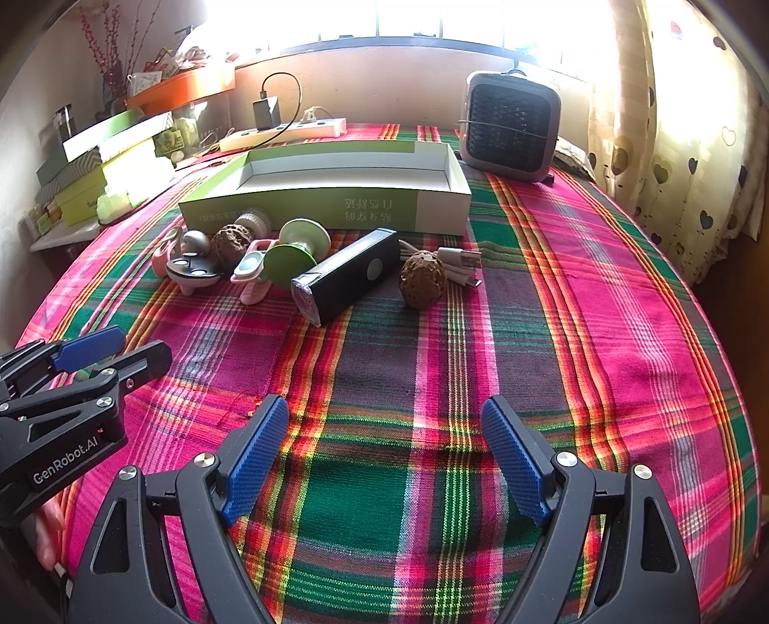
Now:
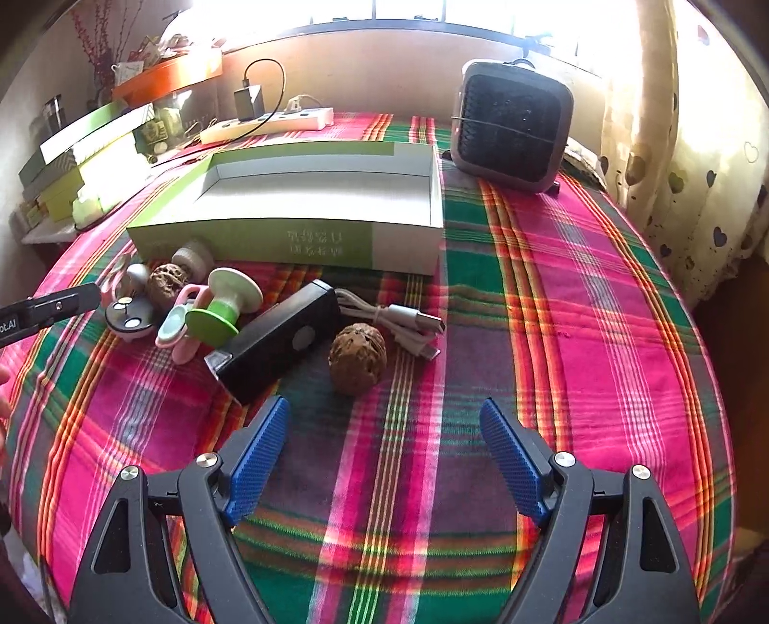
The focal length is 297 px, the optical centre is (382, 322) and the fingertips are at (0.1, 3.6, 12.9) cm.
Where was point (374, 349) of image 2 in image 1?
[439, 266]
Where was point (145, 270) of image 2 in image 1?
[203, 235]
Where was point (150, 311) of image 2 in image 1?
[212, 266]
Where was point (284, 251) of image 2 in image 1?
[338, 218]
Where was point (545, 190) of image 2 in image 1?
[541, 180]
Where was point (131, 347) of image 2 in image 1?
[191, 300]
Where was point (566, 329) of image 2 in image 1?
[573, 273]
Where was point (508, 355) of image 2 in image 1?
[531, 287]
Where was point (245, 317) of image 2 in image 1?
[318, 258]
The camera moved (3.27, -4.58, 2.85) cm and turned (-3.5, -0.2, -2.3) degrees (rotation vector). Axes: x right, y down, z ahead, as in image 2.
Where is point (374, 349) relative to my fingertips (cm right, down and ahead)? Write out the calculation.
Match in image 1: (439, 266)
Lens distortion: small
Corrected for the turn = (439, 266) rotated by (3.5, 0.2, 2.3) degrees = (443, 249)
Disparity in y = 249 − 349 = -100 px
Pixels from centre = 249 − 322 = -73 px
Depth = (focal length × move down − pixels from centre × move ahead) ÷ disparity = (297 × (-4.58) − (-73) × 2.85) ÷ (-100) = (-1360.26 − (-208.05)) ÷ (-100) = -1152.21 ÷ (-100) = 11.5 cm
Right of the camera = (x − centre x) × depth ÷ focal length = (374 − 382) × 11.5 ÷ 297 = -0.3 cm
Down from the camera = (y − centre y) × depth ÷ focal length = (349 − 322) × 11.5 ÷ 297 = 1.0 cm
Offset = (right, down, depth) − fingertips = (-0.3, 1.0, 11.5) − (0.1, 3.6, 12.9) = (-0.4, -2.6, -1.4) cm
Between the fingers? no
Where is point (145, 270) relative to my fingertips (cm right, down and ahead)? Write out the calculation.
Match in image 1: (203, 235)
Lens distortion: too large to triangulate
Estimated depth ≈ 15.3 cm
Right of the camera ≈ -16.2 cm
Down from the camera ≈ -3.6 cm
Offset = (right, down, depth) − fingertips = (-16.2, -3.6, 15.3) − (0.1, 3.6, 12.9) = (-16.3, -7.2, 2.4) cm
Between the fingers? no
